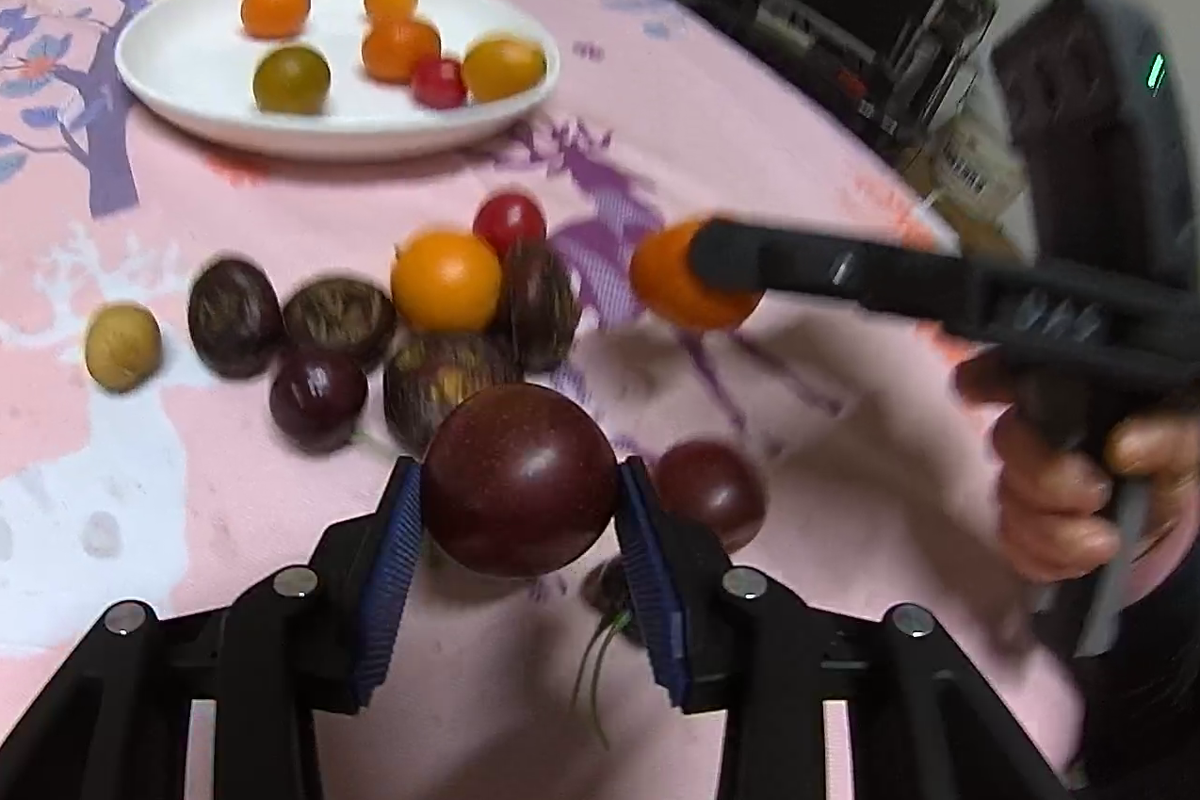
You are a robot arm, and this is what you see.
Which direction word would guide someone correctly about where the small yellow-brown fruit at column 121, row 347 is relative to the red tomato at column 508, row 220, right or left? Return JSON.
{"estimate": "left"}

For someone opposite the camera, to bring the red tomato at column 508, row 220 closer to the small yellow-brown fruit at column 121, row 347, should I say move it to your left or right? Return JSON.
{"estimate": "right"}

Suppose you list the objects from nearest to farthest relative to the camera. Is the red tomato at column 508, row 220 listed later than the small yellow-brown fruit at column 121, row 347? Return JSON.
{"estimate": "yes"}

